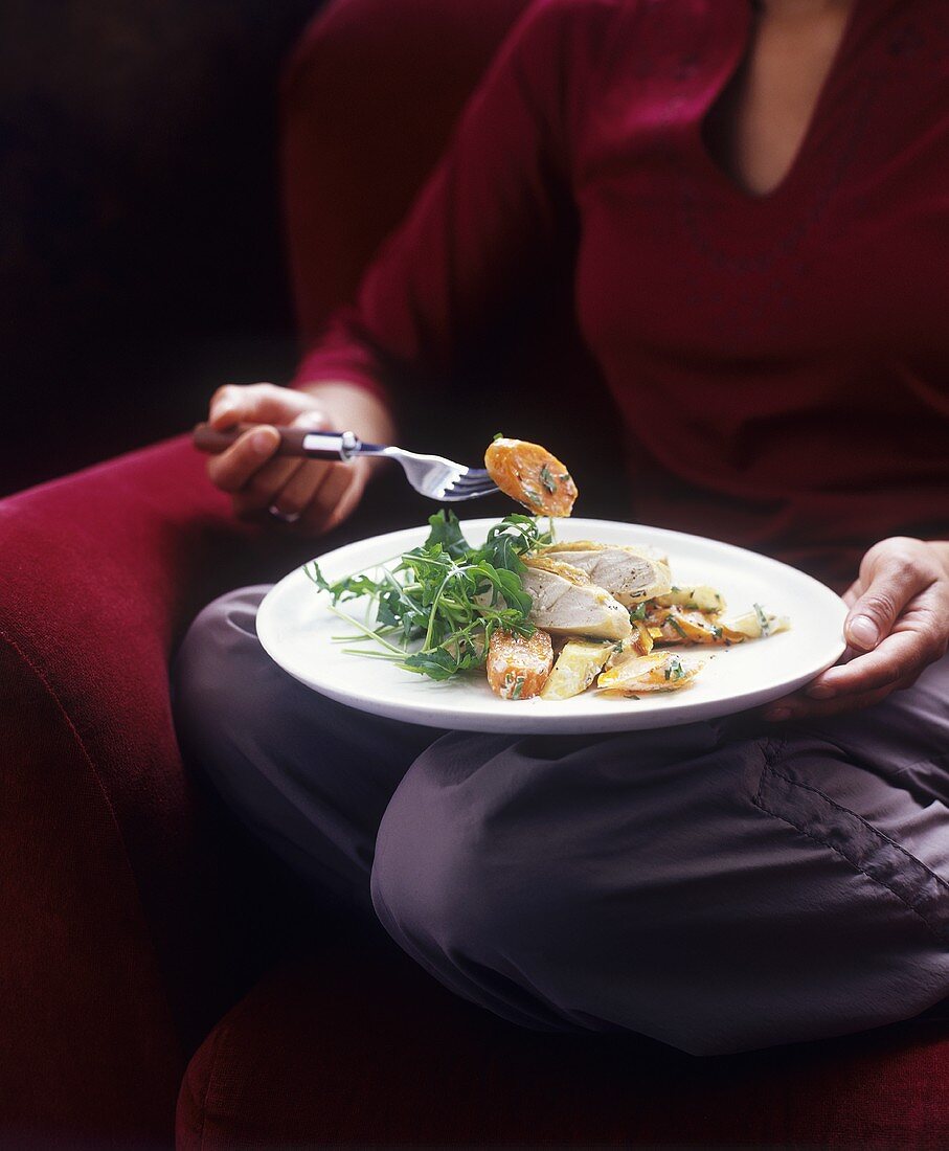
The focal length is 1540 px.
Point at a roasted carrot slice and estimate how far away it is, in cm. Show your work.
Location: (531, 476)
Edge pixels: (489, 447), (571, 505)
Size in pixels = √((571 - 489)² + (505 - 447)²) = 100 px
Actual size ≈ 4.9 cm
Depth = focal length · actual size / size in pixels = 1540 · 4.9 / 100 = 75.5 cm
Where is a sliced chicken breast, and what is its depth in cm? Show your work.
Location: (617, 568)
Edge pixels: (544, 550), (671, 584)
Size in pixels = √((671 - 544)² + (584 - 550)²) = 131 px
Actual size ≈ 6.2 cm
Depth = focal length · actual size / size in pixels = 1540 · 6.2 / 131 = 72.9 cm
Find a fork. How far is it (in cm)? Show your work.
Location: (352, 447)
Edge pixels: (198, 426), (495, 486)
Size in pixels = √((495 - 198)² + (486 - 426)²) = 303 px
Actual size ≈ 15.8 cm
Depth = focal length · actual size / size in pixels = 1540 · 15.8 / 303 = 80.3 cm
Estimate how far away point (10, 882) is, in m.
0.68
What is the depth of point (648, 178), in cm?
90.2
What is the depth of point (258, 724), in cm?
72.6
